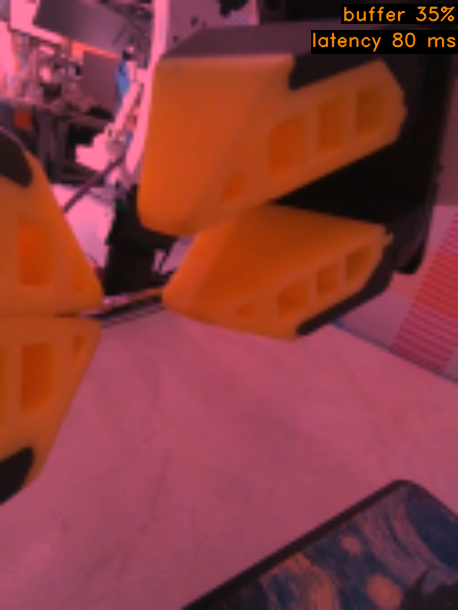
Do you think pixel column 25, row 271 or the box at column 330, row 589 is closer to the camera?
pixel column 25, row 271
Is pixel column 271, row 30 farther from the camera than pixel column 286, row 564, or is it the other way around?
pixel column 286, row 564
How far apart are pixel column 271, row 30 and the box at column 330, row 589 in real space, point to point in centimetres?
19 centimetres
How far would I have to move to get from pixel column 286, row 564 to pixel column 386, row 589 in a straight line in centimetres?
4 centimetres
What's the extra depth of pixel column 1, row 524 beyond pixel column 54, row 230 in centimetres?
16 centimetres
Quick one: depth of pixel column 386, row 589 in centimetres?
16 centimetres
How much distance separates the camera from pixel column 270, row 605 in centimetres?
15 centimetres
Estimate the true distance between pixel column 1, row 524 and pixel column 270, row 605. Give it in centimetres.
17 centimetres
